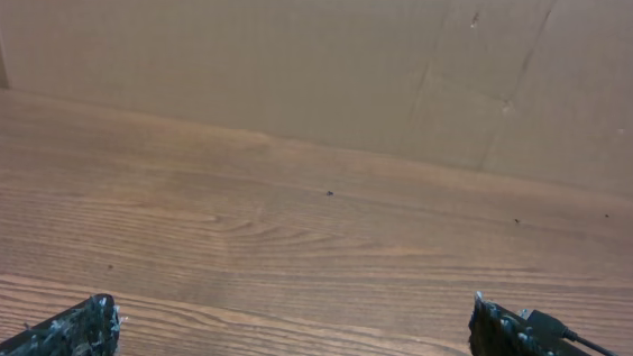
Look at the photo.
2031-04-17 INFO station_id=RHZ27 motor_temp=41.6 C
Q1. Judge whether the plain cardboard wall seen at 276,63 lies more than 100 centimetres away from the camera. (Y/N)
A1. N

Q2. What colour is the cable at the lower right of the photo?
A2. The cable is black.

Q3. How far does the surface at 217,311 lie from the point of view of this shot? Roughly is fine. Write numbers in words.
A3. twenty-nine centimetres

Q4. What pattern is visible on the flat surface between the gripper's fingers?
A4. The surface shows a wood-grain pattern of fine, roughly parallel lines.

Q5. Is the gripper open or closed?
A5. The gripper is open, with its fingers widely separated.

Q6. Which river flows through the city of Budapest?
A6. The Danube

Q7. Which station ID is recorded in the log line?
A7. RHZ27

